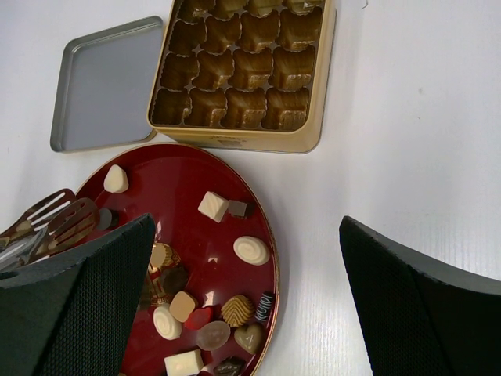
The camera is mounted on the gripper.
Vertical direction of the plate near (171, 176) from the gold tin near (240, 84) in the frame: down
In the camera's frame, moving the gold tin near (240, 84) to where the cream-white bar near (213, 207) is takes 1.1 inches left, 5.3 inches down and 0.5 inches back.
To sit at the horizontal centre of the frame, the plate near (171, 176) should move right.
